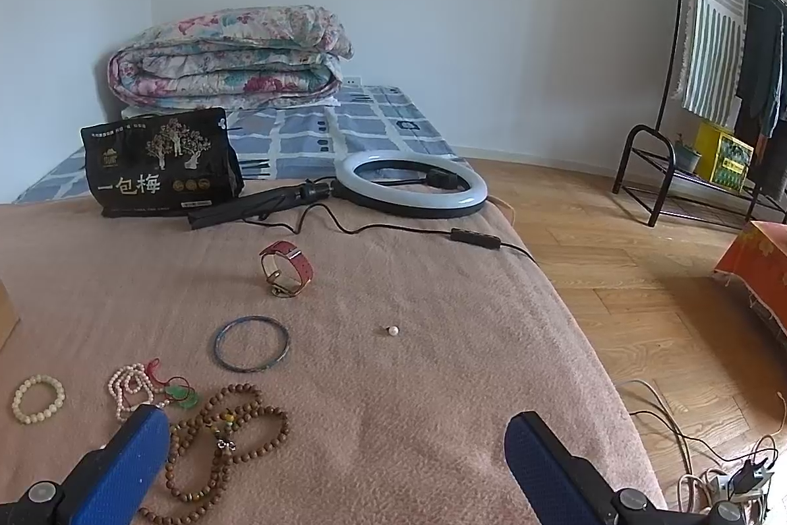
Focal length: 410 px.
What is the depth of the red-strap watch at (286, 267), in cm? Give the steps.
Real size ~ 6.0 cm
Endpoints: (275, 242), (298, 293)
Size in pixels = sqrt((298 - 275)**2 + (293 - 242)**2) = 56 px
Distance from the camera = focal length * real size / size in pixels = 410 * 6.0 / 56 = 43.9 cm
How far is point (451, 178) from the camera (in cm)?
64.6
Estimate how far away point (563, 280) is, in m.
1.02
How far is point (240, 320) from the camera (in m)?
0.39
